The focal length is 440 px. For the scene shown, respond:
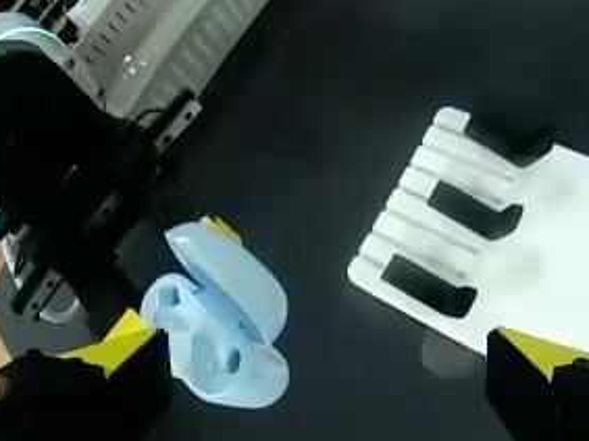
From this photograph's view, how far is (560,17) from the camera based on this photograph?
0.31m

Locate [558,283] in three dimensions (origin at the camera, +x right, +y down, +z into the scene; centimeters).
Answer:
(17.0, 4.5, 24.8)

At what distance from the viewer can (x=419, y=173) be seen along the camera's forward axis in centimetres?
32.1

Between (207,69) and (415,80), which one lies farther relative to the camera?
(207,69)

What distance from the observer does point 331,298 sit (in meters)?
0.33

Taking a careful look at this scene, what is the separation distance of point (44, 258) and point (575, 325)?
301mm

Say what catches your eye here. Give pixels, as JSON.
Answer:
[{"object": "case", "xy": [223, 323]}]

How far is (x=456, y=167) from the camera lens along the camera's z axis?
1.014 feet

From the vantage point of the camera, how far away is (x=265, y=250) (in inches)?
14.54

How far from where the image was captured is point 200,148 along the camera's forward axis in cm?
44.8

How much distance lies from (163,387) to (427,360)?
217mm

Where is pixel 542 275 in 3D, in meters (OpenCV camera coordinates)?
(0.161, 0.039, 0.256)

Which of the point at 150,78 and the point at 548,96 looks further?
the point at 150,78

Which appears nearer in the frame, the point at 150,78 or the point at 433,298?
the point at 433,298

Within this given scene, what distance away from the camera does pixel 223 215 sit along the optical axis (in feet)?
1.32

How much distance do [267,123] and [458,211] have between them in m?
0.21

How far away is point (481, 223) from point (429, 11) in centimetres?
23.3

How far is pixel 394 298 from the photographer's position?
0.30 meters
